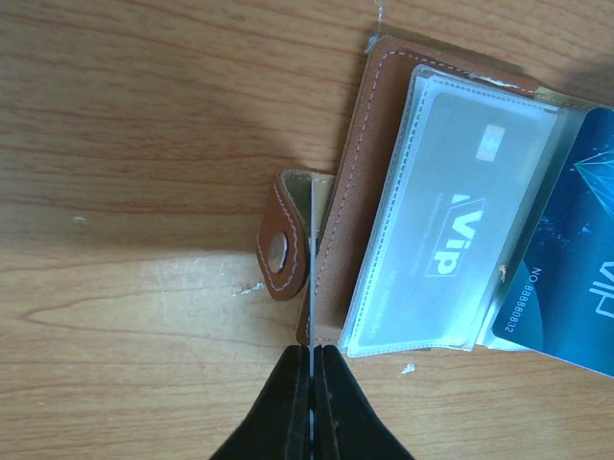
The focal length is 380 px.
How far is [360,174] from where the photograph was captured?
0.113 metres

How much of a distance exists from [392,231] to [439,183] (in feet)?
0.066

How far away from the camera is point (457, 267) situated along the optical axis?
0.131 m

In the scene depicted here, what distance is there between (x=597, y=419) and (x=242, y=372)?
0.223m

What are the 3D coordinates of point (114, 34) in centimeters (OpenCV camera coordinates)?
(-4.5, -4.7, 8.9)

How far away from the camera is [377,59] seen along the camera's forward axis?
0.339 ft

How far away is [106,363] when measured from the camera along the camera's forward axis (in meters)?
0.122

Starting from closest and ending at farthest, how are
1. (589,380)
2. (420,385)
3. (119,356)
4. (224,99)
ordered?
1. (224,99)
2. (119,356)
3. (420,385)
4. (589,380)

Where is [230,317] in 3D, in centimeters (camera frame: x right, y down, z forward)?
(-2.5, 2.9, 12.8)

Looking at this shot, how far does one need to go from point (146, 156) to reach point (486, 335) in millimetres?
140

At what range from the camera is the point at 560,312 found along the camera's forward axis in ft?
0.424

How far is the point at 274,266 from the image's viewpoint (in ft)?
0.365

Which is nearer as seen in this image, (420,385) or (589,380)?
(420,385)

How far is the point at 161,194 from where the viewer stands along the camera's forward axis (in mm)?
106

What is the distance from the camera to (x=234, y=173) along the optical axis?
4.30 inches

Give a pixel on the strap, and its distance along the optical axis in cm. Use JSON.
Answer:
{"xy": [285, 240], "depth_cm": 10.7}

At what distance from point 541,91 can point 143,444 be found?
18.9 centimetres

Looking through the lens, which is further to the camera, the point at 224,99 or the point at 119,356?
the point at 119,356
